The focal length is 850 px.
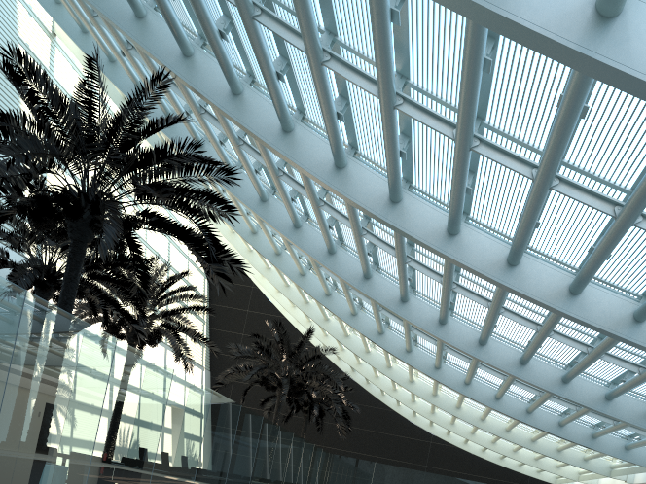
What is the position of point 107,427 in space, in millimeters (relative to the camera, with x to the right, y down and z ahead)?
(-3213, 2710, 12458)

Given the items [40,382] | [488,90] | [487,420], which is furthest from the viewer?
[487,420]

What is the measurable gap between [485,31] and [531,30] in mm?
1123

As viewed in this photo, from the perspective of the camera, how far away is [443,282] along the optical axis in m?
15.0

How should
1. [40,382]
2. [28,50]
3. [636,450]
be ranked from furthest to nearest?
[28,50] > [636,450] > [40,382]

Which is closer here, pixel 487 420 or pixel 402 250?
pixel 402 250

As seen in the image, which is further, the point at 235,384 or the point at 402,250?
the point at 235,384

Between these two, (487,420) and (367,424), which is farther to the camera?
(367,424)

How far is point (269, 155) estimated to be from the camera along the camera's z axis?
1548 centimetres

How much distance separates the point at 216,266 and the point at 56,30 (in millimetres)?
17738

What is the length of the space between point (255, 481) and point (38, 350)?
14.4 metres

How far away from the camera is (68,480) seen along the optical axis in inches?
445

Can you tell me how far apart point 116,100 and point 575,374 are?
55.9ft

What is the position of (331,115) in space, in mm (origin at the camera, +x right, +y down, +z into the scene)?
(111, -1528, 11240)

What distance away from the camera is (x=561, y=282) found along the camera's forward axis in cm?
1197

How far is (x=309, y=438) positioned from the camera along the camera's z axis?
4218 cm

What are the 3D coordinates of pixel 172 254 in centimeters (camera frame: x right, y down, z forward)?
(-669, 60, 3902)

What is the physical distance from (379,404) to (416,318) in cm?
2496

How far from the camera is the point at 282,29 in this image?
1023 centimetres

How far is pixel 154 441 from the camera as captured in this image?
14576mm

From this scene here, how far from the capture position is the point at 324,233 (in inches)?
690

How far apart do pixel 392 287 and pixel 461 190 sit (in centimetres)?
791

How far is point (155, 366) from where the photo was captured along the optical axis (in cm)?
1420
